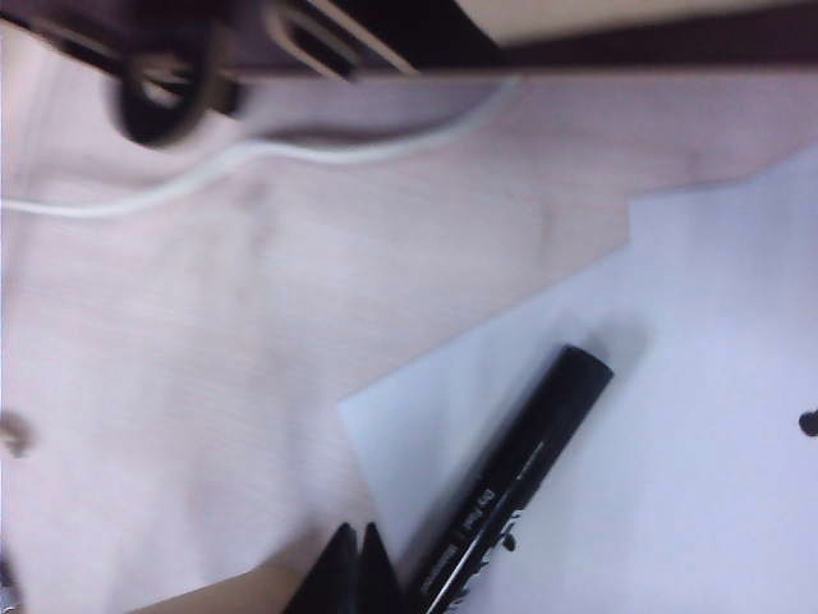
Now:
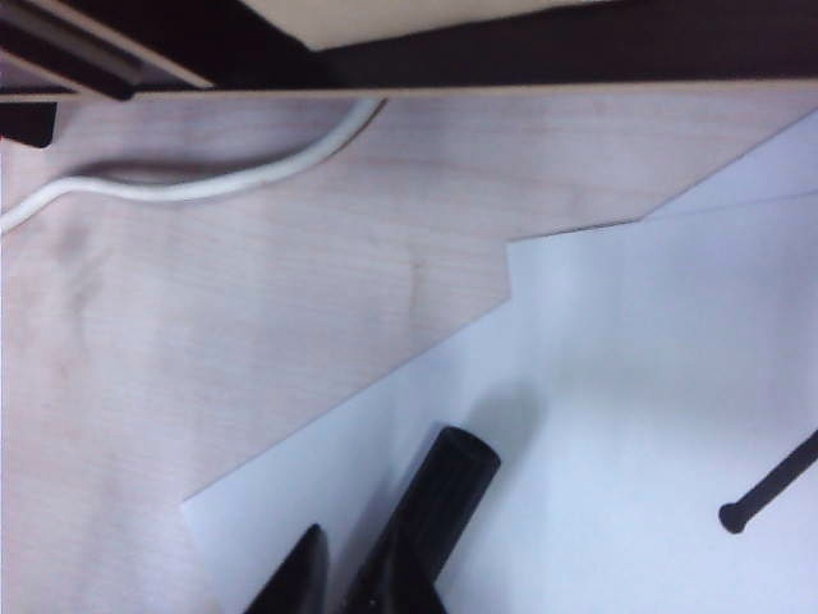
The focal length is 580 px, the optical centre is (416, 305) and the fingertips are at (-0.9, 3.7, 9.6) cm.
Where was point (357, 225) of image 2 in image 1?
[495, 185]
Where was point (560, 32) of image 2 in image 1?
[694, 32]
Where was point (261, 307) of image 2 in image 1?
[410, 250]
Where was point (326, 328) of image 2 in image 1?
[465, 267]
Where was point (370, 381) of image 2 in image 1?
[501, 310]
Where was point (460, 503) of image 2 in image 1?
[576, 406]
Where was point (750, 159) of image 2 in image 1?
out of view
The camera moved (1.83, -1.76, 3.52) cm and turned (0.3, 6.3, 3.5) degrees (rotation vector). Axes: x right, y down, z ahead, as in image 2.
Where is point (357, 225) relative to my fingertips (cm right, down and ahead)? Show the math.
In image 1: (495, 185)
Lens distortion: small
With the camera's turn undone = (495, 185) rotated by (-0.3, -6.3, -3.5) degrees = (423, 187)
Shift in x = 423 − 357 = 66 px
Pixels from centre = 423 − 416 = 7 px
Depth = (focal length × move right − pixels from centre × move ahead) ÷ shift = (580 × 1.83 − 7 × 3.52) ÷ 66 = (1061.4 − 24.64) ÷ 66 = 1036.76 ÷ 66 = 15.7 cm
Right of the camera = (x − centre x) × depth ÷ focal length = (357 − 416) × 15.7 ÷ 580 = -1.6 cm
Down from the camera = (y − centre y) × depth ÷ focal length = (225 − 305) × 15.7 ÷ 580 = -2.2 cm
From the fingertips = (right, down, depth) − fingertips = (-1.6, -2.2, 15.7) − (-0.9, 3.7, 9.6) = (-0.7, -5.9, 6.1) cm
Would the fingertips close on that exact spot? no
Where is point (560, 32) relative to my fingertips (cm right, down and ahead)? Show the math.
In image 1: (694, 32)
Lens distortion: small
With the camera's turn undone = (694, 32) rotated by (-0.3, -6.3, -3.5) degrees = (603, 34)
Shift in x = 603 − 560 = 43 px
Pixels from centre = 603 − 416 = 187 px
Depth = (focal length × move right − pixels from centre × move ahead) ÷ shift = (580 × 1.83 − 187 × 3.52) ÷ 43 = (1061.4 − 658.24) ÷ 43 = 403.16 ÷ 43 = 9.4 cm
Right of the camera = (x − centre x) × depth ÷ focal length = (560 − 416) × 9.4 ÷ 580 = 2.3 cm
Down from the camera = (y − centre y) × depth ÷ focal length = (32 − 305) × 9.4 ÷ 580 = -4.4 cm
From the fingertips = (right, down, depth) − fingertips = (2.3, -4.4, 9.4) − (-0.9, 3.7, 9.6) = (3.2, -8.1, -0.2) cm
Would the fingertips close on that exact spot? no
